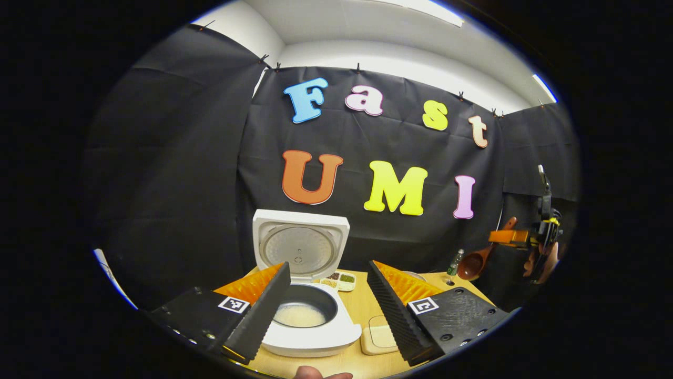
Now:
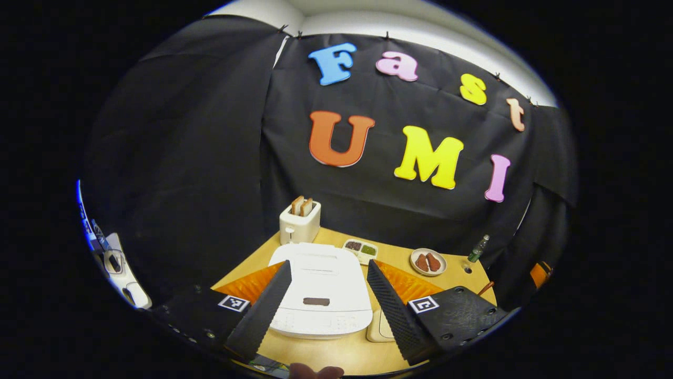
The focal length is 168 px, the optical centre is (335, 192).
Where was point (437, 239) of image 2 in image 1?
[411, 263]
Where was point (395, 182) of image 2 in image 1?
[365, 215]
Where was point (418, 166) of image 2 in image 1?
[386, 197]
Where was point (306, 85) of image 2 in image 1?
[280, 122]
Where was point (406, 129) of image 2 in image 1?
[372, 164]
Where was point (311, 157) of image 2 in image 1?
[284, 195]
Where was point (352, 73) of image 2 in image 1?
[323, 110]
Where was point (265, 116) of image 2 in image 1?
[241, 152]
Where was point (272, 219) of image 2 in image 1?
[248, 256]
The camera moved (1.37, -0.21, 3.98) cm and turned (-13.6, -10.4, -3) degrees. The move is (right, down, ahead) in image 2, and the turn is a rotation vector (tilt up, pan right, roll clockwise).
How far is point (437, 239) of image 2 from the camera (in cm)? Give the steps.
Match in image 1: (411, 263)
Lens distortion: too large to triangulate
Depth by eye ≈ 78.0 cm
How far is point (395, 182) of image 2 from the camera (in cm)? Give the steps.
Match in image 1: (365, 215)
Lens distortion: small
With the camera's turn undone = (365, 215) rotated by (13.6, 10.4, 3) degrees = (397, 177)
Shift in y = 177 - 182 = -5 px, too small to triangulate
Depth by eye ≈ 75.4 cm
